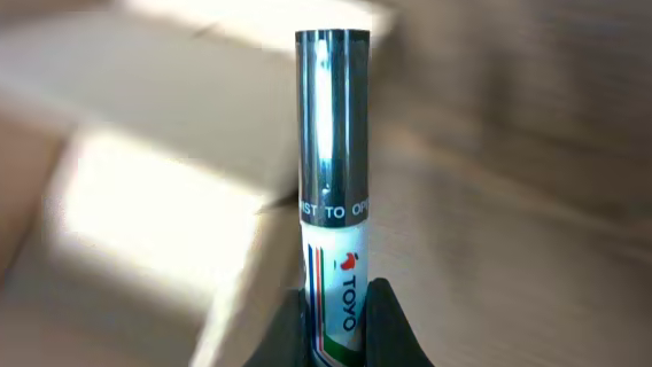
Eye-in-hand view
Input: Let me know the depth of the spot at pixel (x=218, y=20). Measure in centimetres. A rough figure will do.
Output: Estimated at 26 cm.
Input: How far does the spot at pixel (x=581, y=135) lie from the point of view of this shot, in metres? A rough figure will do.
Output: Maybe 0.22 m.
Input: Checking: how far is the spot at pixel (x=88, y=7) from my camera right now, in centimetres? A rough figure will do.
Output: The camera is 28 cm from the spot at pixel (x=88, y=7).
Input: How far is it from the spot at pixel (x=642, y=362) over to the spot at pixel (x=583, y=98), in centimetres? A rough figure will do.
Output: ~16 cm
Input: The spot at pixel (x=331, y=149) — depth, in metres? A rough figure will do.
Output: That's 0.07 m.
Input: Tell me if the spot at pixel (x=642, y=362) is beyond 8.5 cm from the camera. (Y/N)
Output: Y.
